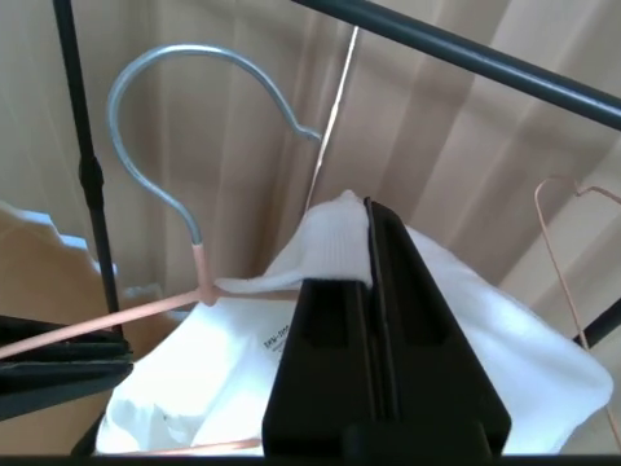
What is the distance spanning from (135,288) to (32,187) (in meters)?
0.419

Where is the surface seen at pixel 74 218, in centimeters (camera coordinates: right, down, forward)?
(-71.4, -4.4, 128.4)

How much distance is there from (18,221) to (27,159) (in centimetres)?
36.2

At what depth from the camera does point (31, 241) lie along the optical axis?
1443mm

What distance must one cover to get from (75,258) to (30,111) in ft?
1.847

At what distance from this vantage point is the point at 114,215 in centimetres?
116.4

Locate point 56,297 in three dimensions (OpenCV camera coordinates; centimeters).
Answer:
(-79.4, 20.1, 132.6)

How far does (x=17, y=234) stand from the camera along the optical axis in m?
1.449

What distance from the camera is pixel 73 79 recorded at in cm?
62.1

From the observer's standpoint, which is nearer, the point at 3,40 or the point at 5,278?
the point at 3,40

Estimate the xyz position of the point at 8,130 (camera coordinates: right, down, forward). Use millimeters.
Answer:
(-795, -271, 1120)

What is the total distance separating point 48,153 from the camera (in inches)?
44.29

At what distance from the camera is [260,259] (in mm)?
1070

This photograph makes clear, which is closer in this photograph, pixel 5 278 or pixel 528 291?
pixel 528 291

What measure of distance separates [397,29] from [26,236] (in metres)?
1.473

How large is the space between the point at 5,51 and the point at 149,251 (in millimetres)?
572

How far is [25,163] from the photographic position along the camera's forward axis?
1.193 m

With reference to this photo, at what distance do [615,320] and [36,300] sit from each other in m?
1.461

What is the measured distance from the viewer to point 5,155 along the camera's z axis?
3.939 ft

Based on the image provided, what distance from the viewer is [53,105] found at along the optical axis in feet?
3.268
